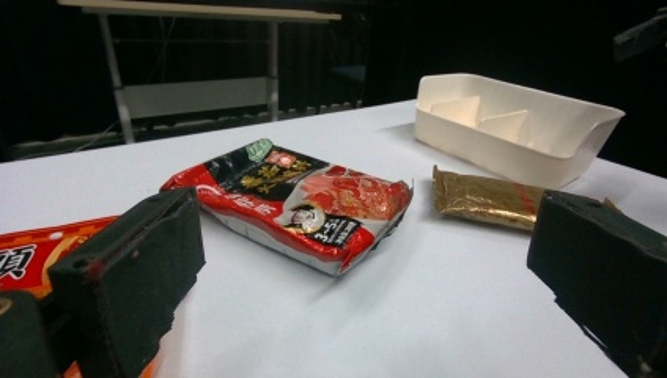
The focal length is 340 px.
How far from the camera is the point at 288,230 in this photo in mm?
249

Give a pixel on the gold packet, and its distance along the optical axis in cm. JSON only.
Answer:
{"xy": [482, 196], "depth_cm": 34.6}

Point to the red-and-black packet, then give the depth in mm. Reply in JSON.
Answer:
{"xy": [294, 199], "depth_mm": 294}

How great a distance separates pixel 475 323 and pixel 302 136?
0.356m

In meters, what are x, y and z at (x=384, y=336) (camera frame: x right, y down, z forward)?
(0.032, 0.093, 0.217)

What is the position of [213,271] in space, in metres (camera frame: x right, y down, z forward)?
(-0.089, 0.061, 0.253)

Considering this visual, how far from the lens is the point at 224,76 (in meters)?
2.071

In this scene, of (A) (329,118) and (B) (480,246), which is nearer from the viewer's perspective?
(B) (480,246)

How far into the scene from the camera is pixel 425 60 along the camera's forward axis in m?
1.321

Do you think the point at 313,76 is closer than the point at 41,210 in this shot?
No

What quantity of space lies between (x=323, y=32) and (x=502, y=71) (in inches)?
67.35

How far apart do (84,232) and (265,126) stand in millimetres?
314

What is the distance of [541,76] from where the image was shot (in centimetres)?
91.5

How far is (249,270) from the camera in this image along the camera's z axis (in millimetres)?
257

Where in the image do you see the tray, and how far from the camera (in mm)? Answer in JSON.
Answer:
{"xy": [513, 128], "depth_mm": 495}

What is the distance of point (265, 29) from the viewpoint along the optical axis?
204.3cm

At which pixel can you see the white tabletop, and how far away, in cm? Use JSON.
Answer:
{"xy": [441, 315], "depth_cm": 23.5}

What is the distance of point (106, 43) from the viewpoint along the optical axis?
1.368 meters

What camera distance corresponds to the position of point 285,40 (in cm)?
231.7

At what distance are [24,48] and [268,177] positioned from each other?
1.961 meters

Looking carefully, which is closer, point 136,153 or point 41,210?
point 41,210
